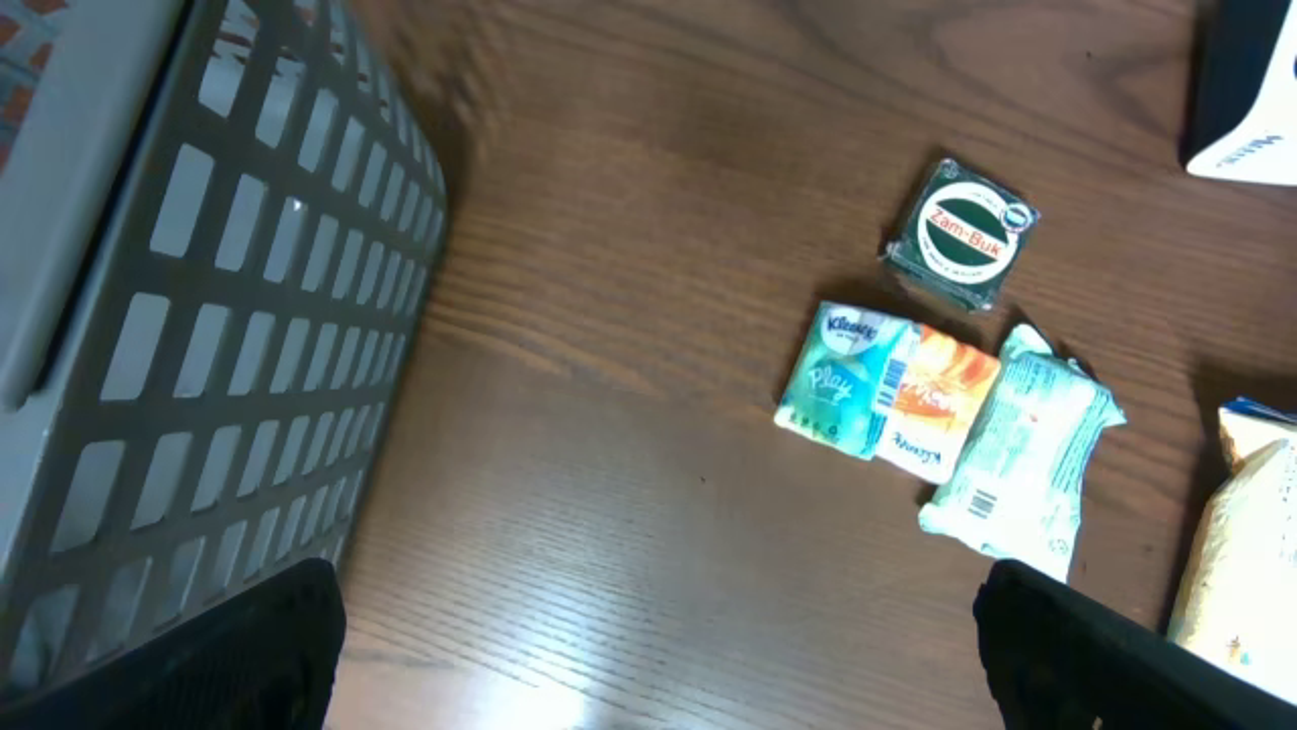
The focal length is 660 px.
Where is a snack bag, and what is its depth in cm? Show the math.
Pixel: (1006, 505)
Opposite edges: (990, 553), (1064, 362)
Size in the image = sqrt((1064 - 990)^2 + (553 - 362)^2) = 205 px
Physical size ≈ 11.0 cm
Distance from the camera = focal length * physical size / size in the image = 660 * 11.0 / 205 = 35.4 cm
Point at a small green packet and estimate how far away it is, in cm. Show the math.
Pixel: (969, 222)
Opposite edges: (932, 289), (992, 183)
Size in the image = sqrt((992 - 932)^2 + (289 - 183)^2) = 122 px
Physical size ≈ 6.6 cm
Distance from the camera = focal length * physical size / size in the image = 660 * 6.6 / 122 = 35.7 cm
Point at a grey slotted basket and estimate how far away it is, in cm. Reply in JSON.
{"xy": [195, 422], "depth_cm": 18.9}
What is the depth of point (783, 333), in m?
0.382
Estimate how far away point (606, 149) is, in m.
0.388
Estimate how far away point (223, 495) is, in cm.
21.6
